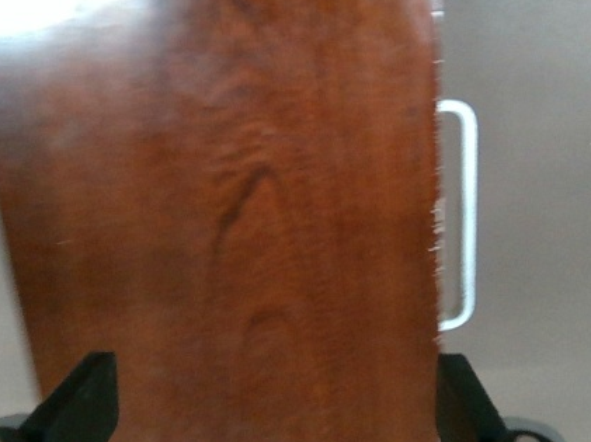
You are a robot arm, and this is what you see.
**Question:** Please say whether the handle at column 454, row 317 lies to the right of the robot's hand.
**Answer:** yes

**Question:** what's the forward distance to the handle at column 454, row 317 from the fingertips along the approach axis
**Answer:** 395 mm

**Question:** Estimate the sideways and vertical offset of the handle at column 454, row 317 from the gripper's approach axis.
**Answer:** 160 mm right, then 121 mm down

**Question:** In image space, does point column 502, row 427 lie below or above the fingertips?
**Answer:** below

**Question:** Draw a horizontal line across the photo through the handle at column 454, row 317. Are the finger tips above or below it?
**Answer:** below

